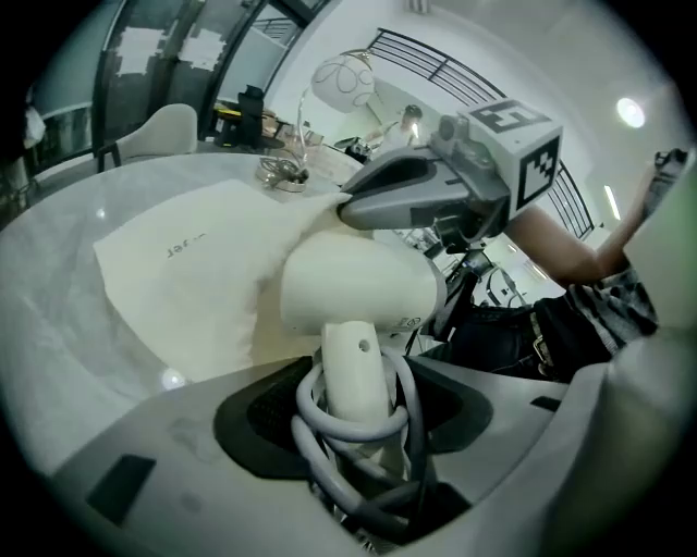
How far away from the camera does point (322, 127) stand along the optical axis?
9.754 ft

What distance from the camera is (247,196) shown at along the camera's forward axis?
8.70 inches

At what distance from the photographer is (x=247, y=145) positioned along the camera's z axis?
5.339ft

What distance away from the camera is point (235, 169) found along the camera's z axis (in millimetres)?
328

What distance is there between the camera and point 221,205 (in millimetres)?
189

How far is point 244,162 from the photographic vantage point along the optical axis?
37.2 cm

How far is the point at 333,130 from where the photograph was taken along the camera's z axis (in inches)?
127.49
